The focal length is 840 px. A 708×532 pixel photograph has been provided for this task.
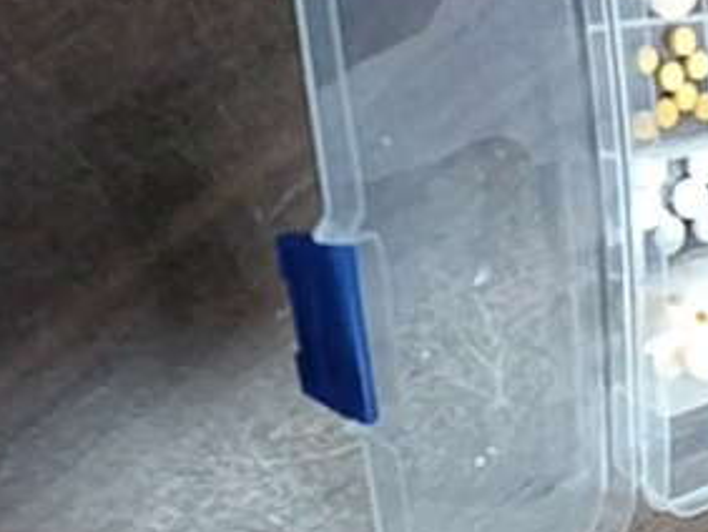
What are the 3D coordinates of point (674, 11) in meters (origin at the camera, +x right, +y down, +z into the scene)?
(0.064, -0.050, 0.155)

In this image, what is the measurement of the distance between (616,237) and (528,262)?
0.063 feet

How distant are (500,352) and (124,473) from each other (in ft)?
0.242

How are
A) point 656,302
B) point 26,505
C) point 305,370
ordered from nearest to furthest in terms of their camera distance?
point 305,370 → point 26,505 → point 656,302

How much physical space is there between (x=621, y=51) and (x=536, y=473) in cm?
8.7

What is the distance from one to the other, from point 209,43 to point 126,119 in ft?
0.062

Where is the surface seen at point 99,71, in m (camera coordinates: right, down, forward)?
(-0.042, -0.032, 0.133)

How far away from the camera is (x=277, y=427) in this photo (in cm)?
15.3

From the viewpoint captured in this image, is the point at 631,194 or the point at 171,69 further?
the point at 631,194

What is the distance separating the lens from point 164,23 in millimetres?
134

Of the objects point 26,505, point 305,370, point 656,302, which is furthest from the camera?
point 656,302

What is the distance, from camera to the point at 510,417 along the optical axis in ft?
0.540

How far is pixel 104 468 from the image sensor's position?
0.477 ft

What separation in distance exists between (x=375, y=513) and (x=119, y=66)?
0.096 meters

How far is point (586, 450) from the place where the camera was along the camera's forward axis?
17.1 centimetres

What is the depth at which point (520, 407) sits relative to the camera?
0.165 meters

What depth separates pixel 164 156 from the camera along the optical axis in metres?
0.138

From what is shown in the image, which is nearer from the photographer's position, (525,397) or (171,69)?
(171,69)

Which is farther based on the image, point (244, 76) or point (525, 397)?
point (525, 397)

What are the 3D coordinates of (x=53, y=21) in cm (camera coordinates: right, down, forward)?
(-4.9, -4.0, 12.9)

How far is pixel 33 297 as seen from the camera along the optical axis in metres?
0.136

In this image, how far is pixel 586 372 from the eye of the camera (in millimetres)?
166

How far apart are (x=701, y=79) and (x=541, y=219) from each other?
47 mm
